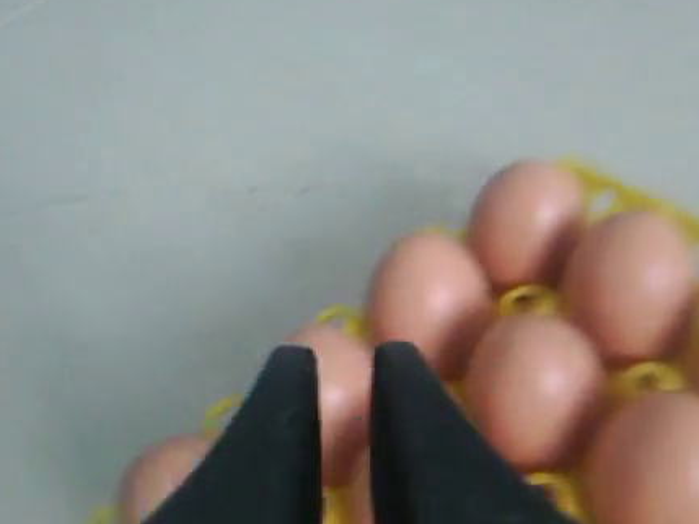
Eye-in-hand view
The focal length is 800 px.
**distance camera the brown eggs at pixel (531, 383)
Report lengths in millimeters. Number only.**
240

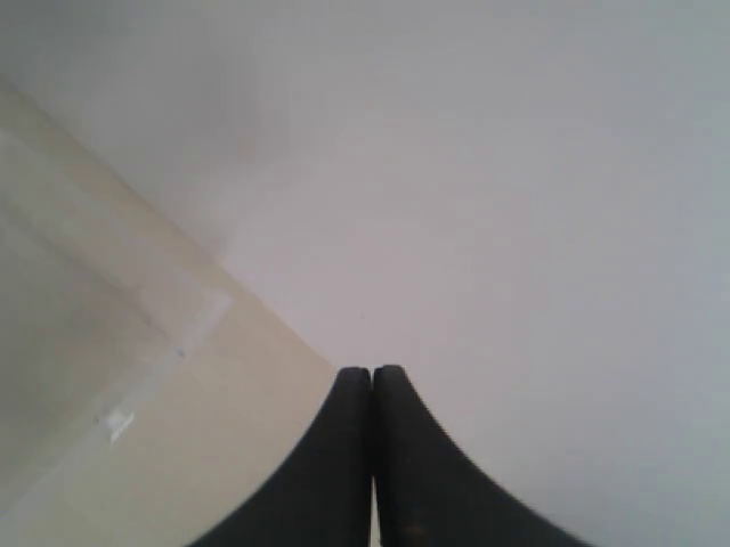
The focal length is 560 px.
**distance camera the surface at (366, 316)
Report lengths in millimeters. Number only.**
659

